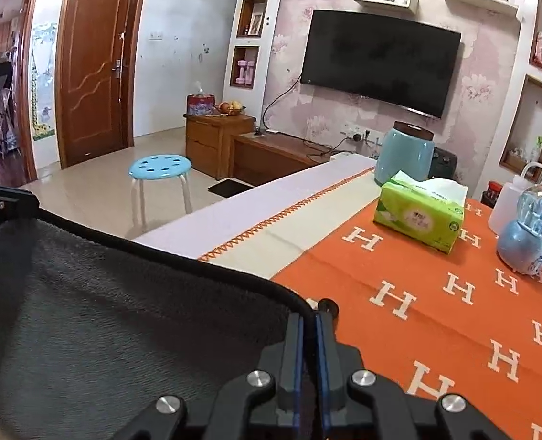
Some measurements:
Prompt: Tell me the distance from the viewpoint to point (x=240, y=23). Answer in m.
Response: roughly 2.227 m

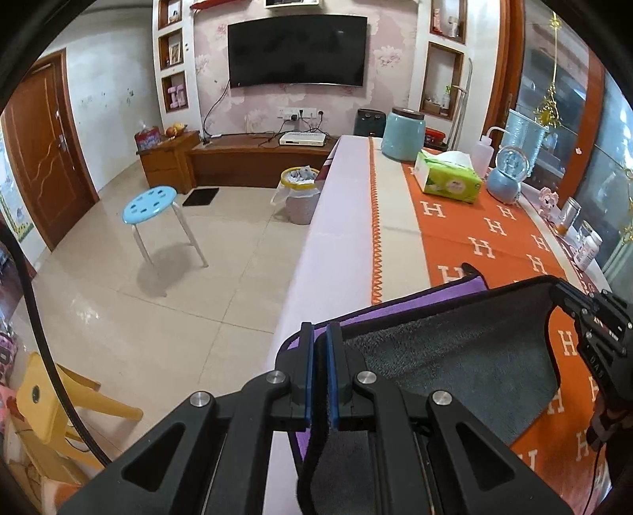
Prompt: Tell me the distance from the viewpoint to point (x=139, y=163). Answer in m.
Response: roughly 2.561 m

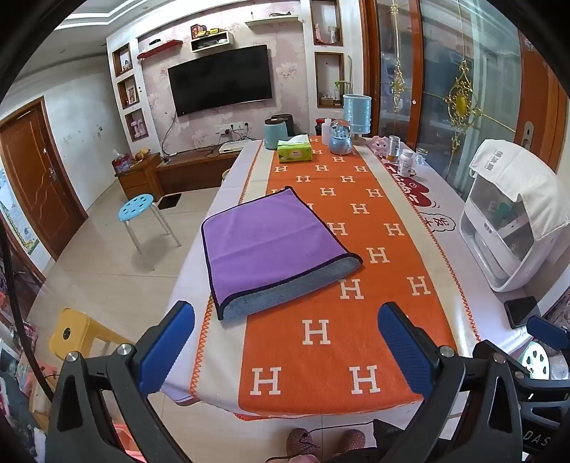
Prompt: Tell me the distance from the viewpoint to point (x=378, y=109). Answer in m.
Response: roughly 1.429 m

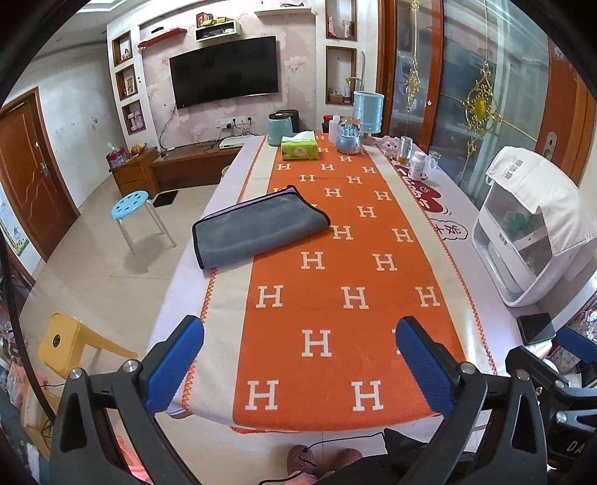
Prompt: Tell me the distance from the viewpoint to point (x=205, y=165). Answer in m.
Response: roughly 2.086 m

